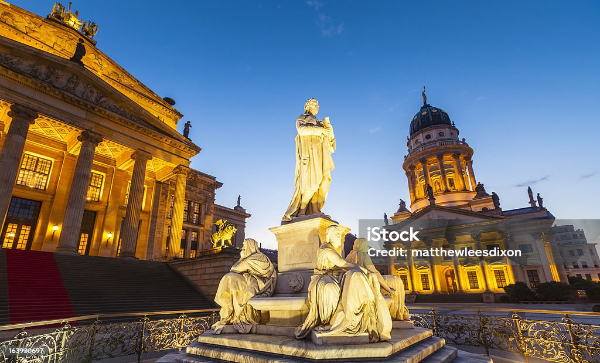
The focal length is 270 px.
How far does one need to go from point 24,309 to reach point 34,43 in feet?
71.2

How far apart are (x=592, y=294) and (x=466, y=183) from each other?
95.3ft

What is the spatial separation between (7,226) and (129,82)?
51.8 ft

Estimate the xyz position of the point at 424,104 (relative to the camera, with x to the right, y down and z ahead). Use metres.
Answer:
(31.59, -19.62, 67.75)

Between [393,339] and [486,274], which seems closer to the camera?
[393,339]

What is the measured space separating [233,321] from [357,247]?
103 inches

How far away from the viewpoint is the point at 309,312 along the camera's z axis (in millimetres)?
3699

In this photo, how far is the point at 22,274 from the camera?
494 inches

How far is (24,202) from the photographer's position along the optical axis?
20.1 meters

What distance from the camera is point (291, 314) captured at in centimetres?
400

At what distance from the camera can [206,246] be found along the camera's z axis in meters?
32.5

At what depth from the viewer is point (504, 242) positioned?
3875cm

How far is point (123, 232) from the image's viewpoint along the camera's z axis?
19.6 m

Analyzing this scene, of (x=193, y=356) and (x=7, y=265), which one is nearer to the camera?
(x=193, y=356)

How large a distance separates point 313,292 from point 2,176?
21094 millimetres

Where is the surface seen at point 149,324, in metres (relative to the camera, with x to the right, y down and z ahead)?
(-4.37, 4.13, 7.74)

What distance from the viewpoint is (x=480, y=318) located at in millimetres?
6336

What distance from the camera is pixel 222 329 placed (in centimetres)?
431

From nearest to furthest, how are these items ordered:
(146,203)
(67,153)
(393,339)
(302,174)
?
(393,339)
(302,174)
(67,153)
(146,203)

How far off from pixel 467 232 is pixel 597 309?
94.8ft

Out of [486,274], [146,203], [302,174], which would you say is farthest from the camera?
[486,274]

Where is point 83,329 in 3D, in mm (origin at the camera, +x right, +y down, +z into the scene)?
(-5045, 3454, 6223)
